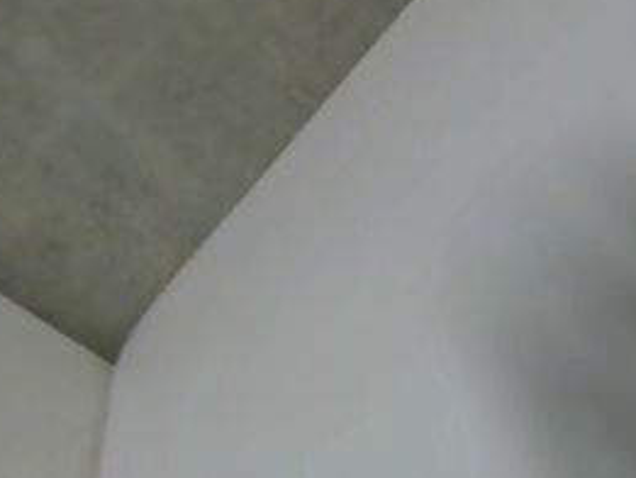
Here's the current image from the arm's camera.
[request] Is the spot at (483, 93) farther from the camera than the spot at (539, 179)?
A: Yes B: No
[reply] A: Yes
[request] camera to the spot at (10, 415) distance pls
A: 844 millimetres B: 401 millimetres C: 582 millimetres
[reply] C: 582 millimetres
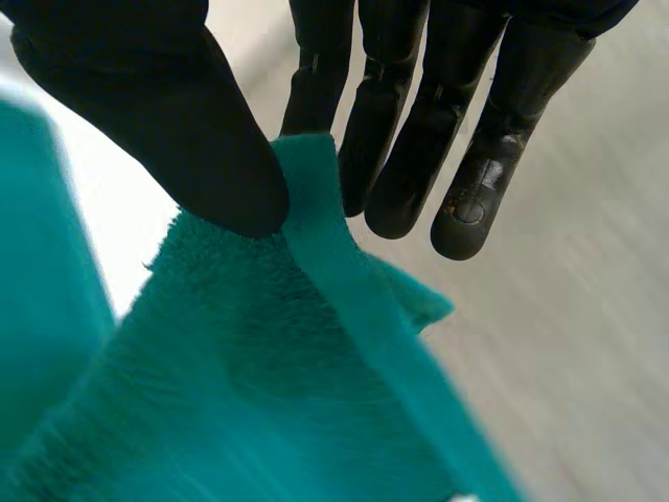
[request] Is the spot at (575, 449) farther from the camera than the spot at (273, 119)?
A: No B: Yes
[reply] A: No
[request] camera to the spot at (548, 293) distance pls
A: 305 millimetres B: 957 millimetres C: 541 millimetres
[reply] C: 541 millimetres
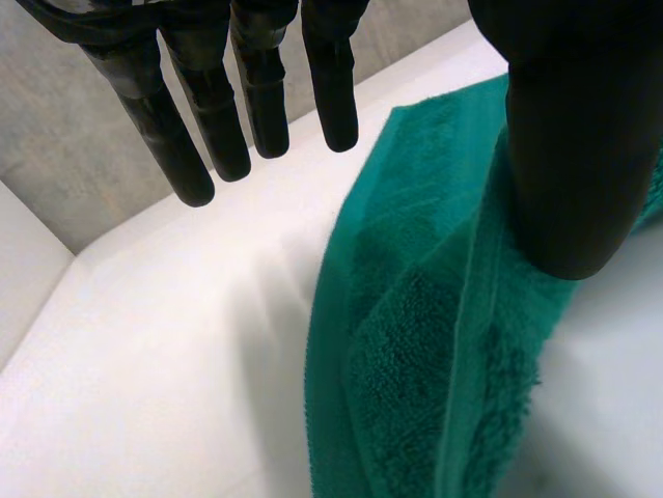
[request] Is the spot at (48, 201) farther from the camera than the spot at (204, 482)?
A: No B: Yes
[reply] B: Yes
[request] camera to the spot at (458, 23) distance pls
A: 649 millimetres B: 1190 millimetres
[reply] A: 649 millimetres
